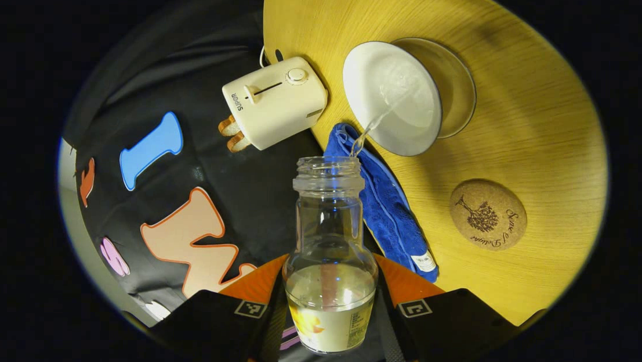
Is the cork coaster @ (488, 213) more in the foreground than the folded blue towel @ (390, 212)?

Yes

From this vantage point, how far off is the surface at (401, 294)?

7.6 cm

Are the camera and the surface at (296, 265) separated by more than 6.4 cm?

Yes

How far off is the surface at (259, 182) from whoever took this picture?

42.9 cm

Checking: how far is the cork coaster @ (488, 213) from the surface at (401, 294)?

11.7 cm

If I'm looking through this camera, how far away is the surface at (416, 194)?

21.0 cm

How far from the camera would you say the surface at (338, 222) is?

9.6 cm

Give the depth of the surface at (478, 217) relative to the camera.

12.6 cm

